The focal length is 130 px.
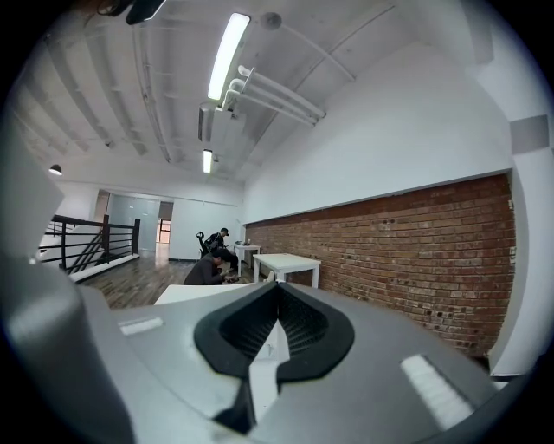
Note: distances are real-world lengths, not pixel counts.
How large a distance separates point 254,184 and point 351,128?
3.03m

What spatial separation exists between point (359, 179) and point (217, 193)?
4.30 meters

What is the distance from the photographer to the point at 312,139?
1.72 meters

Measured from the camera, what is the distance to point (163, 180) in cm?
336.2

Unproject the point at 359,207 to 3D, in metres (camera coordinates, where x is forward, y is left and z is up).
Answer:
(1.224, -0.818, 0.126)

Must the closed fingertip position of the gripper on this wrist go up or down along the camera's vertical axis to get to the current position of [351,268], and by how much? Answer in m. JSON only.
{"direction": "down", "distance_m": 0.453}

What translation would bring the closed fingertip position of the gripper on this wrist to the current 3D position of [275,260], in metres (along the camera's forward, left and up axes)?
(1.447, 0.049, -0.444)

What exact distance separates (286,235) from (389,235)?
1633 mm

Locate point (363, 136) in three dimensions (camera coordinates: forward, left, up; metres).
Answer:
(1.050, -0.842, 0.838)

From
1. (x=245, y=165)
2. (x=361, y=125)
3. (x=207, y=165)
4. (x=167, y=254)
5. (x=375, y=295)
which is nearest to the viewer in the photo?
(x=375, y=295)

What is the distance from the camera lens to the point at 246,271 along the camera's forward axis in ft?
10.93

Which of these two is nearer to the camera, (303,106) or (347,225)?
(347,225)

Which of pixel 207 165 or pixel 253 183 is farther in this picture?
pixel 253 183

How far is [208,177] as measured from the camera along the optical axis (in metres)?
4.09

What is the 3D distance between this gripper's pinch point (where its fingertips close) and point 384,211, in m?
1.32

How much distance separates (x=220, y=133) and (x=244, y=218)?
2724mm

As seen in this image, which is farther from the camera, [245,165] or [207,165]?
[245,165]

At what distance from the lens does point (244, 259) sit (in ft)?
13.84

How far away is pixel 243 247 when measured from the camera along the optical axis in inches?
120.50

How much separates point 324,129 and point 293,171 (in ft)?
2.58

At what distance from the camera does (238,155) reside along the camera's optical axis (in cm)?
325.9

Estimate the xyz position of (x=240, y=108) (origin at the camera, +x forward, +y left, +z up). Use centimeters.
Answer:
(184.6, 70.8, 196.2)

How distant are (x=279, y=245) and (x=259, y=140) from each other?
2241 mm

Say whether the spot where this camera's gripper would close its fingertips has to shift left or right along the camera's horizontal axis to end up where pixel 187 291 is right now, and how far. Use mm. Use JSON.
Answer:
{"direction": "left", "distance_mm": 443}

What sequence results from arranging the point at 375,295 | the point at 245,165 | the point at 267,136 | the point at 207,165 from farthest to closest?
the point at 245,165 > the point at 207,165 > the point at 267,136 > the point at 375,295

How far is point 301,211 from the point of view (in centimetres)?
182.3

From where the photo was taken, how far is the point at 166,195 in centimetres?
341.2
